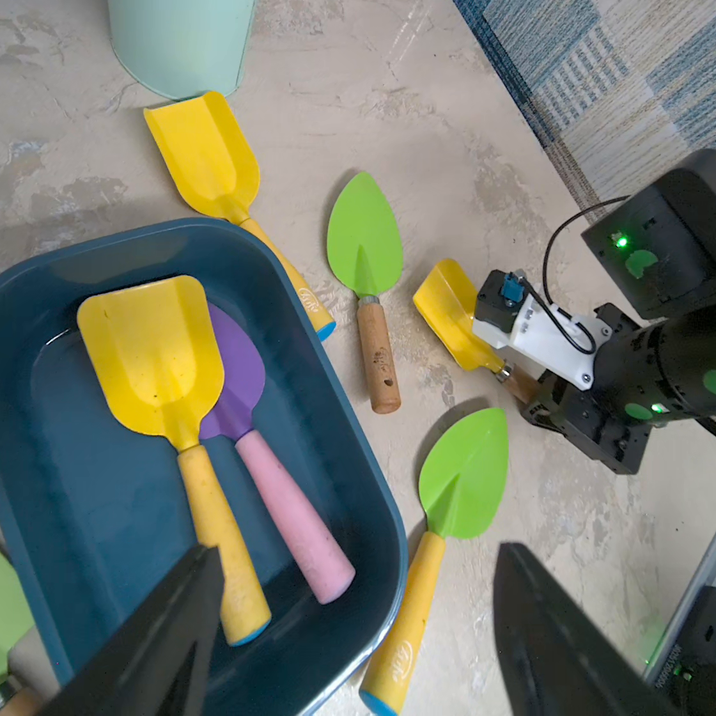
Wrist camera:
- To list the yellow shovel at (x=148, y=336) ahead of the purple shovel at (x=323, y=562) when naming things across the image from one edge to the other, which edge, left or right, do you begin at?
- left
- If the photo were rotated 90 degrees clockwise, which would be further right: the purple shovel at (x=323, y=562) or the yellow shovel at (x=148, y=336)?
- the yellow shovel
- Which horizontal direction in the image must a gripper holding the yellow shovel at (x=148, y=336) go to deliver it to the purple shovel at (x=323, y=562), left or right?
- right
